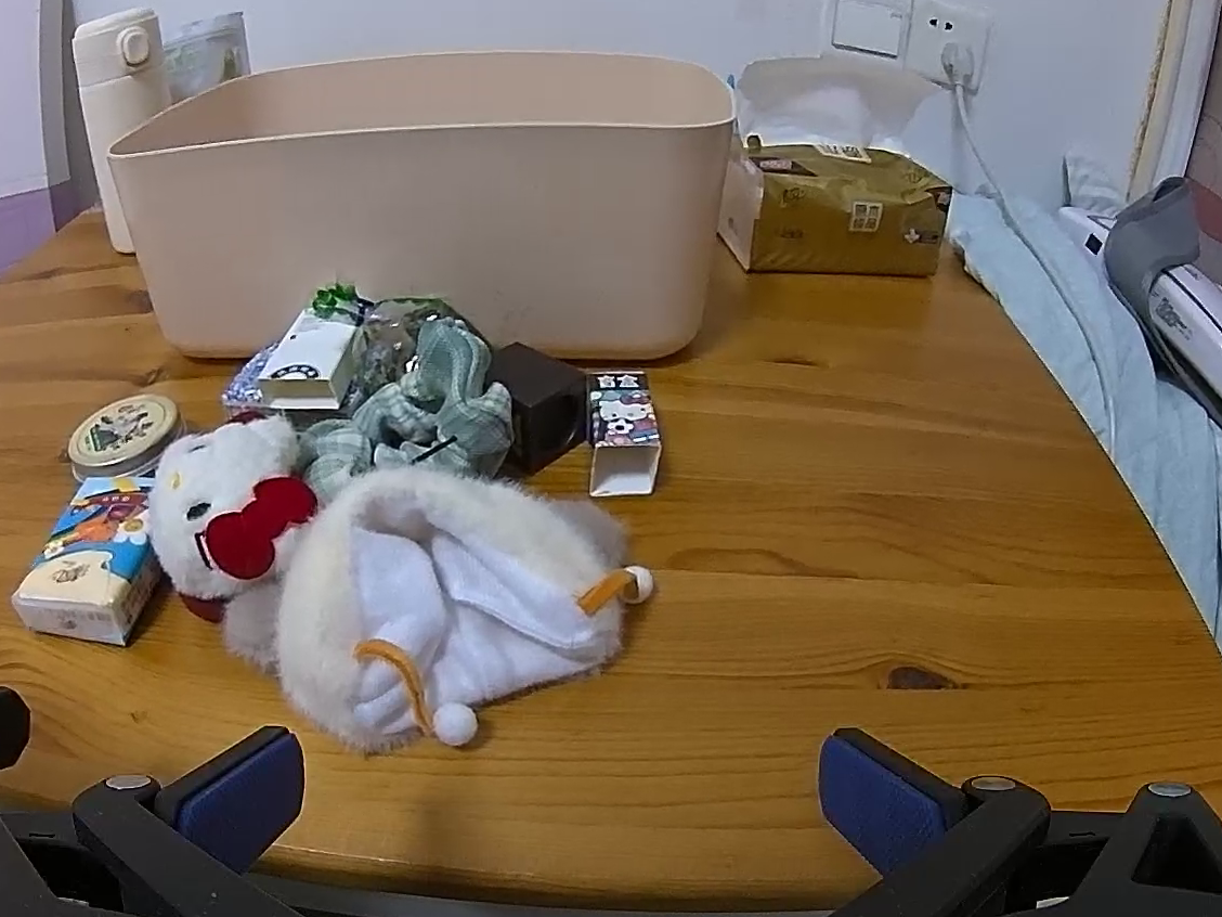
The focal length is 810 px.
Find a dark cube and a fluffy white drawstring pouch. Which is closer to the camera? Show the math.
Dark cube: at (543, 420), depth ≈ 29.8 cm
Fluffy white drawstring pouch: at (460, 597), depth ≈ 22.1 cm
Comparison: 22.1 < 29.8
Answer: fluffy white drawstring pouch
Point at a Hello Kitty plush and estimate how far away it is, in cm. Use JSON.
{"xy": [221, 507], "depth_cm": 22.4}
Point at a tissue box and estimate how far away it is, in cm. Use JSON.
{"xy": [839, 203], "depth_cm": 41.4}
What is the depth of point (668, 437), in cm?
32.5
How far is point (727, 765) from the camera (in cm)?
21.4
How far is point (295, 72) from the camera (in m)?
0.420
